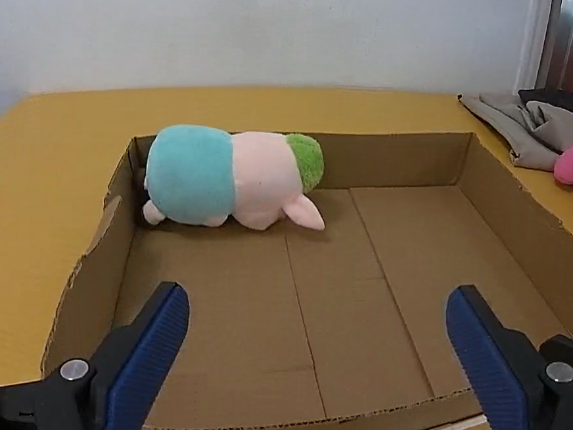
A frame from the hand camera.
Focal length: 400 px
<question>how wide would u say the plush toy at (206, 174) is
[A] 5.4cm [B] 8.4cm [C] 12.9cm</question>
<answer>[B] 8.4cm</answer>
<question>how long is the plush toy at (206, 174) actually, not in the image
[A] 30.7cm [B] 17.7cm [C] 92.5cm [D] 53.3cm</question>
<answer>[B] 17.7cm</answer>
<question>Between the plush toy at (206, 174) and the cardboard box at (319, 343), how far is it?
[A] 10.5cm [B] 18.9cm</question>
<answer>[B] 18.9cm</answer>
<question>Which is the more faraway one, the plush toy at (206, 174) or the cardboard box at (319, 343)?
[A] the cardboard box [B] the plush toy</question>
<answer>[B] the plush toy</answer>
